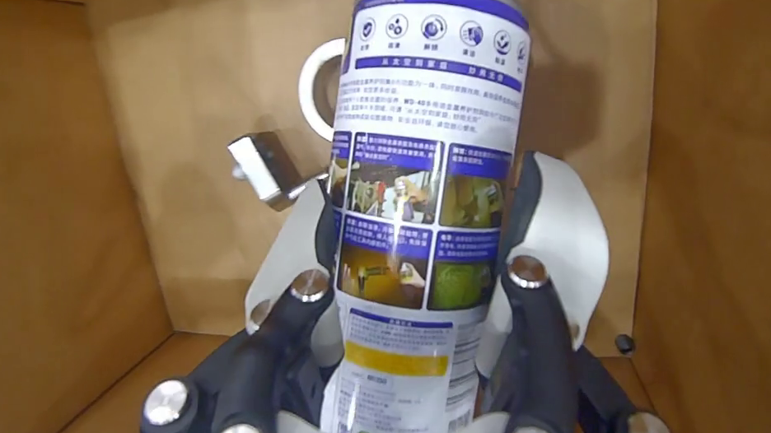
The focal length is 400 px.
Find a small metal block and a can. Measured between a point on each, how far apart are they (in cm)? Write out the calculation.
Small metal block: pixel (261, 170), depth ≈ 19.0 cm
Can: pixel (429, 95), depth ≈ 10.6 cm
Offset across the image ≈ 7.8 cm
Depth offset = 19.0 - 10.6 = 8.4 cm
Straight-line distance = sqrt(offset across the image^2 + depth offset^2) = sqrt(7.8^2 + 8.4^2) = 11.5 cm
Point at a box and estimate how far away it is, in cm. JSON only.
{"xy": [14, 160], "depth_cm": 17.7}
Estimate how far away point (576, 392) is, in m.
0.067
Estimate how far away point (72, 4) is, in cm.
20.3
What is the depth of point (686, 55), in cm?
13.6
